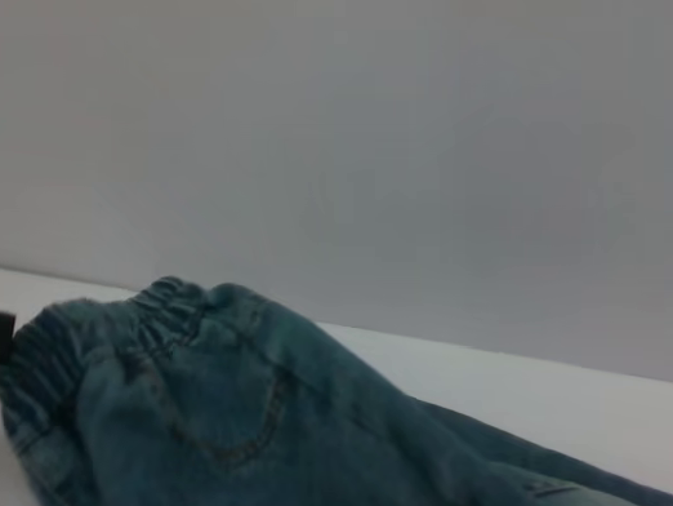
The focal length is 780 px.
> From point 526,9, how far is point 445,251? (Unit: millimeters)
143mm.
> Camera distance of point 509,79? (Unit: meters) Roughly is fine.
0.38m.
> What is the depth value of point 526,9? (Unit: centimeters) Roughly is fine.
36cm.
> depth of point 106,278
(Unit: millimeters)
606mm.
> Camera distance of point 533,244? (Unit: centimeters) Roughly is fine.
42cm.
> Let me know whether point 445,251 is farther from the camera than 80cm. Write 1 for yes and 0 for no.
0
